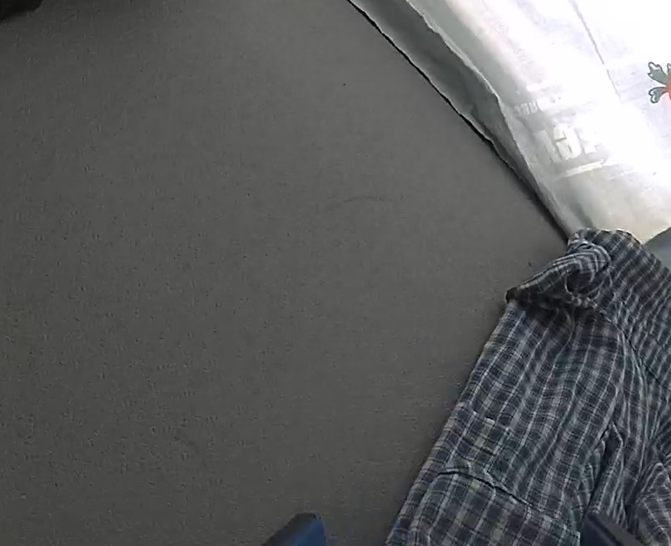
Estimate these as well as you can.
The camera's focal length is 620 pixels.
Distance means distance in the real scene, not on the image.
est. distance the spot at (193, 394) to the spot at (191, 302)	0.03 metres
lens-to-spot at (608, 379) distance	0.32 metres
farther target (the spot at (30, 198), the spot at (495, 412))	the spot at (495, 412)
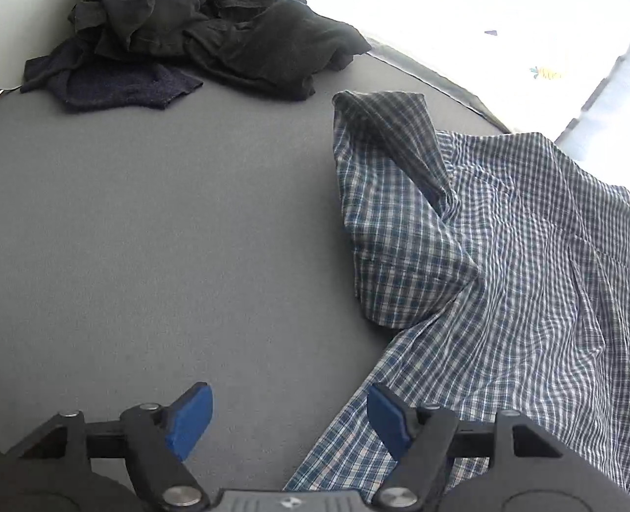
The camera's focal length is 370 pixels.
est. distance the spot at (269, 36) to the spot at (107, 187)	0.30 metres
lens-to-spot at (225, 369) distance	0.24 metres
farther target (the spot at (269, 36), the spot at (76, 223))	the spot at (269, 36)
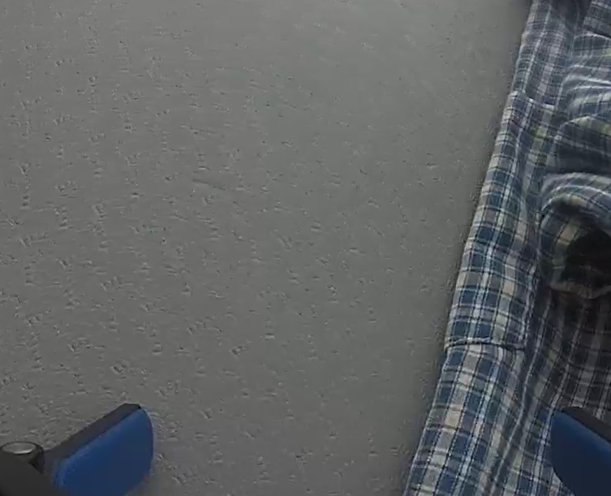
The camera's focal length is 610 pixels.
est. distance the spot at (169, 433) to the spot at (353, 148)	0.11 metres
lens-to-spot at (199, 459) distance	0.15 metres
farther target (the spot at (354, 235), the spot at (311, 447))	the spot at (354, 235)
